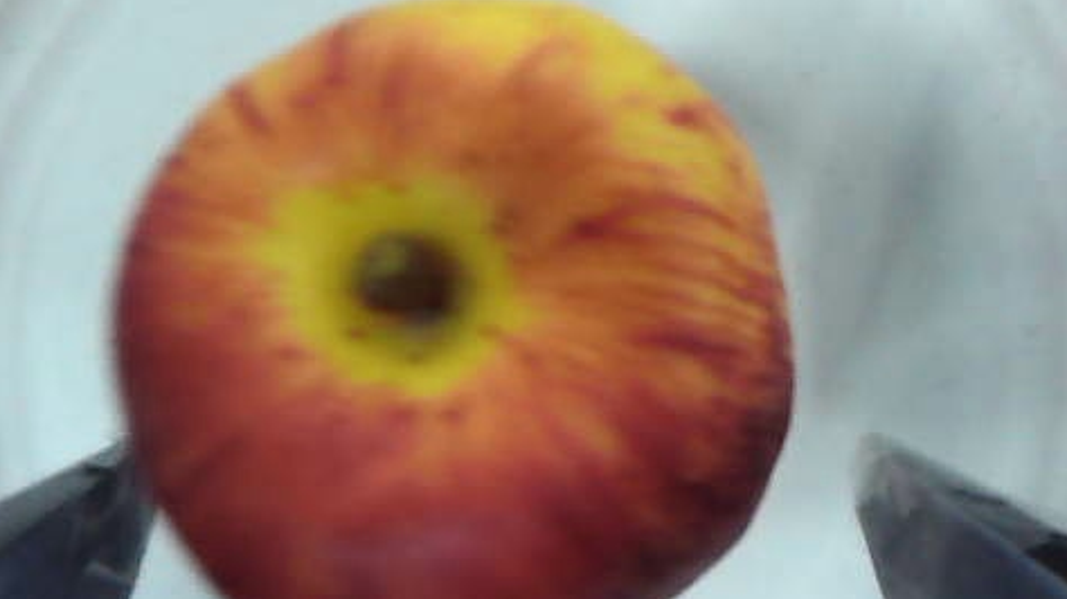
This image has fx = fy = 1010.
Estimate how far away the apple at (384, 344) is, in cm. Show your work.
Physical size ≈ 6.7 cm
Edge pixels: (122, 382), (782, 288)
Size in pixels = √((782 − 122)² + (382 − 288)²) = 667 px
Distance from the camera = focal length × physical size / size in pixels = 1010 × 6.7 / 667 = 10.1 cm
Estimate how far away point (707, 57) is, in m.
0.161
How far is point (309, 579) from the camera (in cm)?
9.6
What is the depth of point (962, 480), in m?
0.119
